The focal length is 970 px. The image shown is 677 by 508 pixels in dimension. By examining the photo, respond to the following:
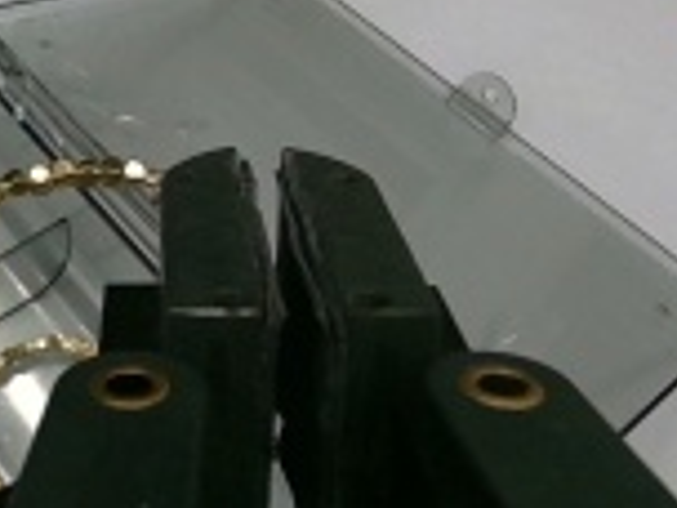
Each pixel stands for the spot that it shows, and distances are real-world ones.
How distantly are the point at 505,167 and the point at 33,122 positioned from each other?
0.137 meters

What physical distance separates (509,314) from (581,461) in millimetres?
198

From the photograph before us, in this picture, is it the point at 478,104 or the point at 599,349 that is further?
the point at 478,104

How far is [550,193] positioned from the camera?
28.6 centimetres

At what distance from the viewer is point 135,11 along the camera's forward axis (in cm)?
29.6

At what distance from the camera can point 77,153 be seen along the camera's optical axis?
0.216 meters

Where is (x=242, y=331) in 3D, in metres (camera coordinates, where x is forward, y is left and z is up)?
(0.077, 0.008, -0.006)

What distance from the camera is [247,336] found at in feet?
0.254

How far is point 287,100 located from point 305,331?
0.213 metres

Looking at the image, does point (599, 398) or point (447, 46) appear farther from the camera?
point (447, 46)

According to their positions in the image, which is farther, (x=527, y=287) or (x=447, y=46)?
(x=447, y=46)

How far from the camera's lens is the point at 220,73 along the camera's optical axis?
294 millimetres

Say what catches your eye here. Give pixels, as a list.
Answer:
- gold bracelet (2, 225)

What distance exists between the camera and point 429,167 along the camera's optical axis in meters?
0.286

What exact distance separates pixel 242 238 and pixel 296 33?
0.230 metres

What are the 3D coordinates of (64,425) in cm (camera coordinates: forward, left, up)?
(6.4, 1.8, -1.1)

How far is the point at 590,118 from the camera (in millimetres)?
306

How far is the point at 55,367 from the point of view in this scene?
233 mm
